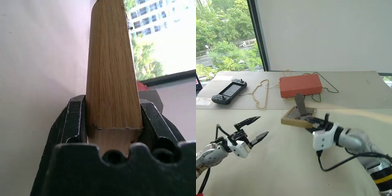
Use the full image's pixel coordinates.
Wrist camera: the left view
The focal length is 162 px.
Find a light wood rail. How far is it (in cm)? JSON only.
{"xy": [110, 73], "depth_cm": 8.4}
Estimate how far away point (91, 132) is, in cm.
7.9
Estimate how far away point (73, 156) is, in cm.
6.0
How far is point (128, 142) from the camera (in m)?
0.081
